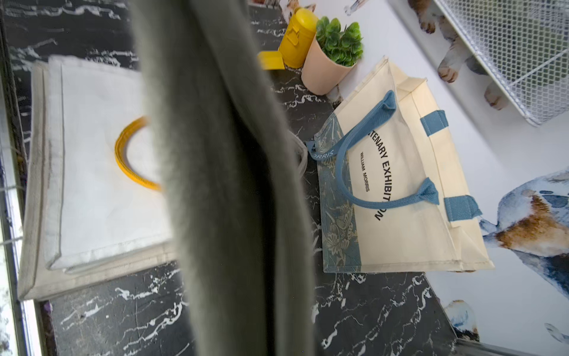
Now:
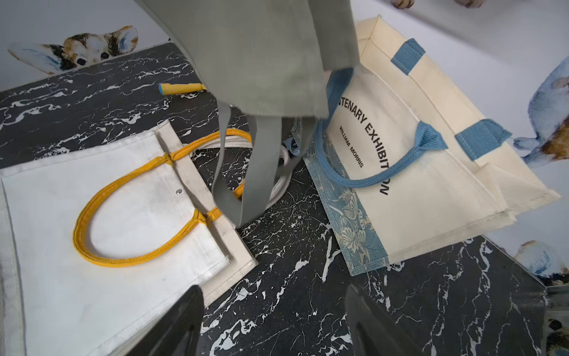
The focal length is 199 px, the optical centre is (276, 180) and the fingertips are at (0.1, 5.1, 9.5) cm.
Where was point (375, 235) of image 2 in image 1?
[357, 246]
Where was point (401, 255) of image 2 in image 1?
[372, 268]
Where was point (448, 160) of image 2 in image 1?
[435, 212]
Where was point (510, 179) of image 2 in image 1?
[469, 242]
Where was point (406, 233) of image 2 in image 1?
[382, 253]
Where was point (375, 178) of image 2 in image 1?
[375, 204]
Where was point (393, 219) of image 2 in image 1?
[377, 240]
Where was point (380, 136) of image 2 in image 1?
[392, 175]
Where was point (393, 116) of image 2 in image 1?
[409, 164]
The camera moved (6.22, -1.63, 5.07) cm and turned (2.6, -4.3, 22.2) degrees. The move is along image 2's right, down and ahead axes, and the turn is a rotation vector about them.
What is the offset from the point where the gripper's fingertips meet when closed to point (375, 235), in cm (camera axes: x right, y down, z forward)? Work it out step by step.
In image 1: (357, 246)
Lens distortion: small, but non-square pixels can throw off triangulation
Depth ≈ 30.3 cm
Right of the camera ≈ 15.1 cm
Down from the camera ≈ 7.8 cm
Offset = (right, down, depth) - fingertips = (15.1, 7.8, 30.3) - (0.1, 5.1, 9.5) = (15.0, 2.7, 20.8) cm
Between the fingers? no
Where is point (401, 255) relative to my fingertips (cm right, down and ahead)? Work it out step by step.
In image 1: (372, 268)
Lens distortion: small, but non-square pixels can throw off triangulation
Depth ≈ 26.2 cm
Right of the camera ≈ 16.5 cm
Down from the camera ≈ 9.2 cm
Offset = (right, down, depth) - fingertips = (16.5, 9.2, 26.2) - (0.1, 5.1, 9.5) = (16.4, 4.1, 16.7) cm
Between the fingers? no
